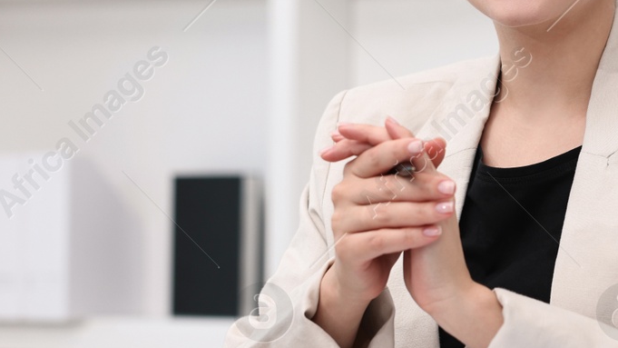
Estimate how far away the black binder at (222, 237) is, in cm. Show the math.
Opposite edges: (217, 174), (217, 316)
Physical span ≈ 28.1 cm
Span in the image = 316 - 174 = 142 px
Focal length ≈ 1370 px
Depth = focal length · physical span / span in the image = 1370 · 28.1 / 142 = 271.1 cm
